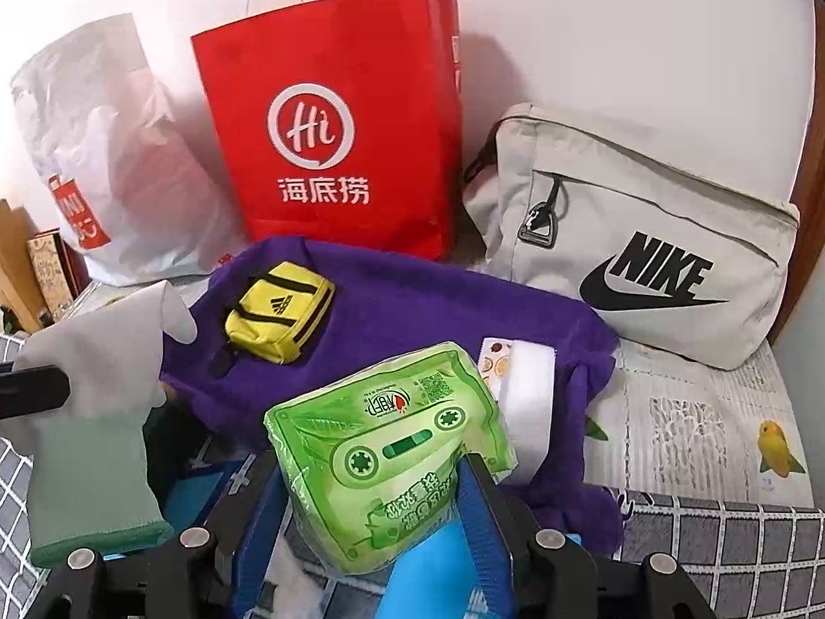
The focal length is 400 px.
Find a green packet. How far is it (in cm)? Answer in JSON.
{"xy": [369, 449], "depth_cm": 11.0}
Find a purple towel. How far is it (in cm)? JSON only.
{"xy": [395, 303], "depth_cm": 36.3}
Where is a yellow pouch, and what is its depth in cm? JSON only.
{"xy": [279, 312], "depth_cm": 33.9}
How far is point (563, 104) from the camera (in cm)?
33.1
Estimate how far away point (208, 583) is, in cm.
6.6
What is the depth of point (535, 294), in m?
0.315
